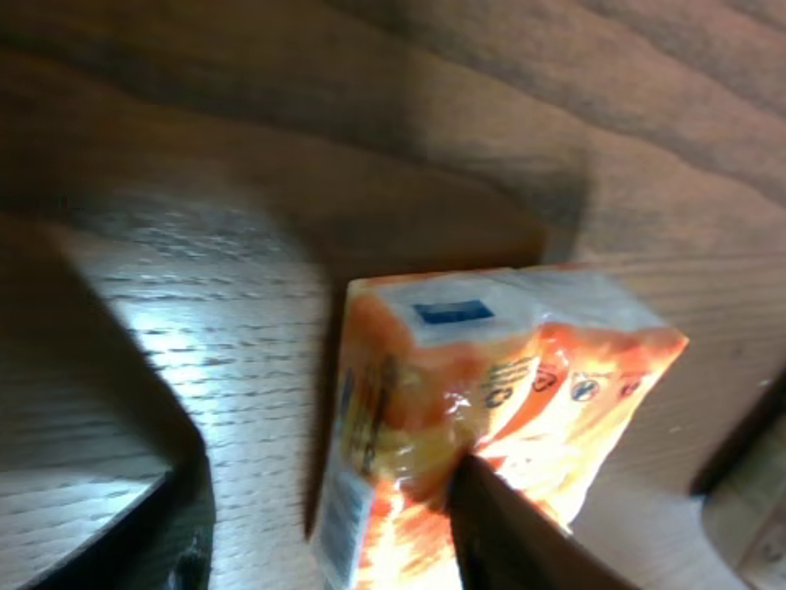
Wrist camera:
Operator: would 3cm of forward travel leave the gripper short of the green-lidded jar near (775, 507)
Yes or no?
Robot: yes
Operator: Given the wrist camera frame, should the end effector be moved up or down to point directly at the packet?
Robot: up
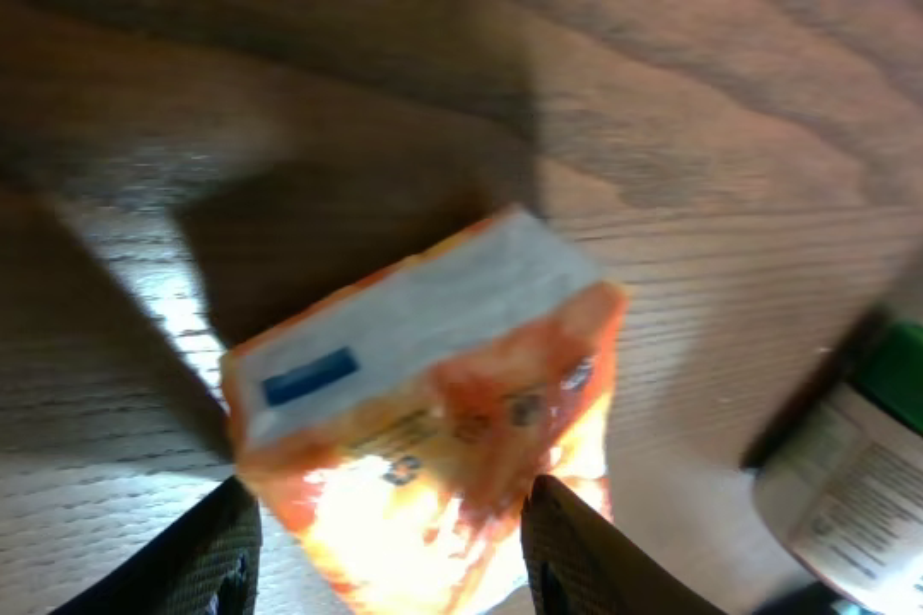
Operator: would 20cm of forward travel leave the gripper short of the green-lidded jar near (845, 479)
Yes or no?
Robot: no
Operator: Given the wrist camera frame, should the end effector be moved up or down to point directly at the packet?
Robot: up
